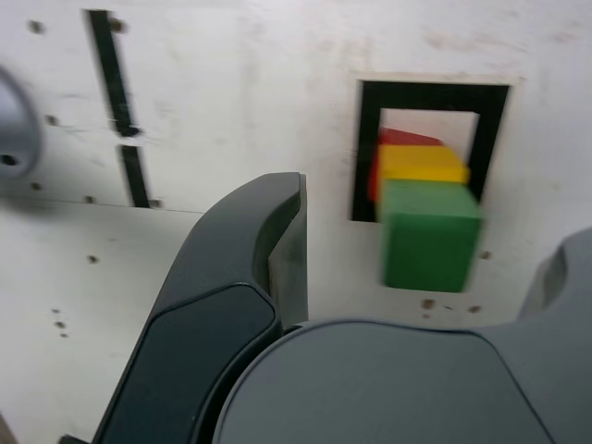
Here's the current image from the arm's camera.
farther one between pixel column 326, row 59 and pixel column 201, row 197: Pixel column 201, row 197.
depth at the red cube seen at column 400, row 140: 25 cm.
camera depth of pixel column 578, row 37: 20 cm.
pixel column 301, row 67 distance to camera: 24 cm.
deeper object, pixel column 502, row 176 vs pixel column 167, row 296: Pixel column 502, row 176.
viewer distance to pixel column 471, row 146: 24 cm.
